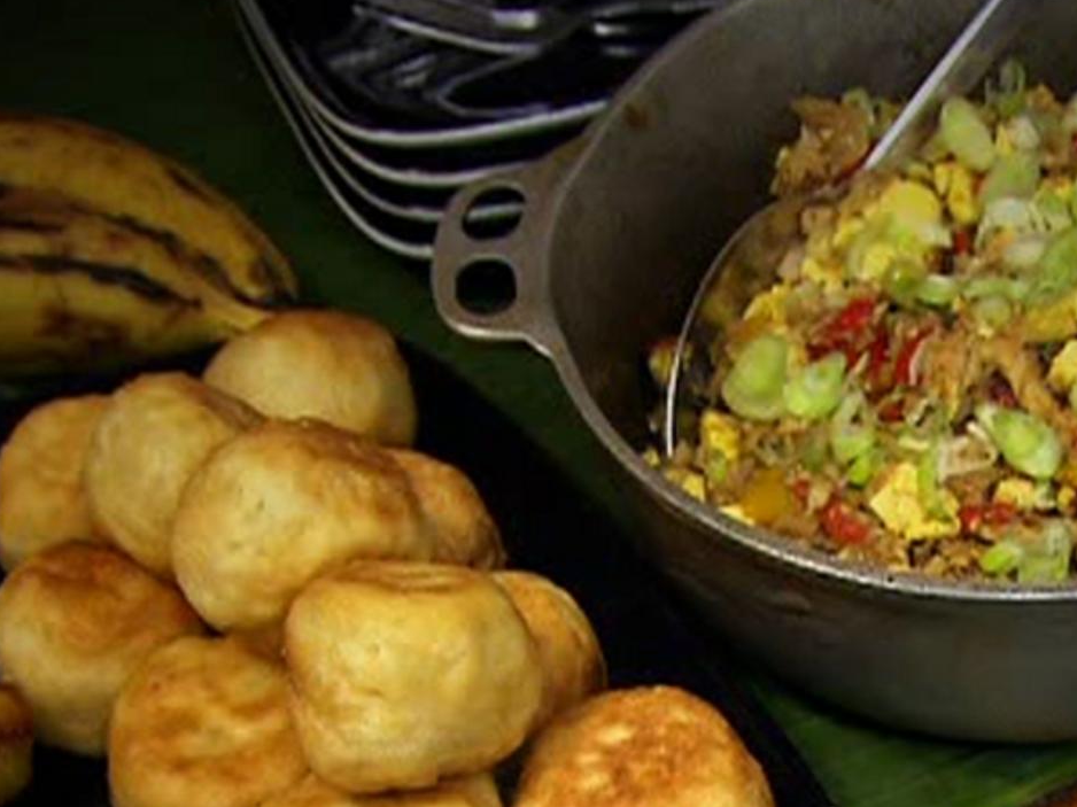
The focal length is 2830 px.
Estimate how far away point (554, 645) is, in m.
0.700
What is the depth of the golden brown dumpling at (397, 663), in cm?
63.7
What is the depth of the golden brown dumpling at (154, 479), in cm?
71.7
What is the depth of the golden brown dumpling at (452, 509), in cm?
72.9
